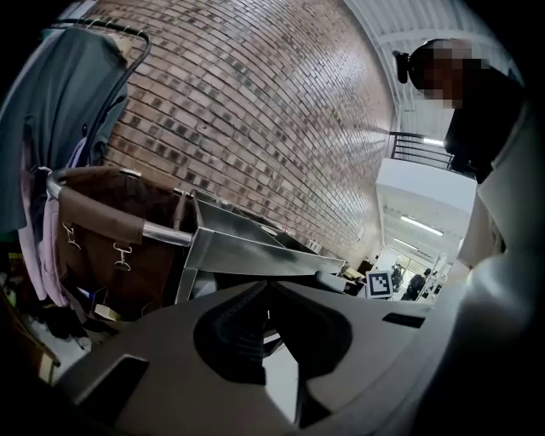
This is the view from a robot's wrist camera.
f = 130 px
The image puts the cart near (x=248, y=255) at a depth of 24.4 cm.
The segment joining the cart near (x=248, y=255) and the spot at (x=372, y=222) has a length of 377.9 cm.
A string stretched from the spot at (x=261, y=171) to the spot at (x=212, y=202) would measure 37.4 cm.
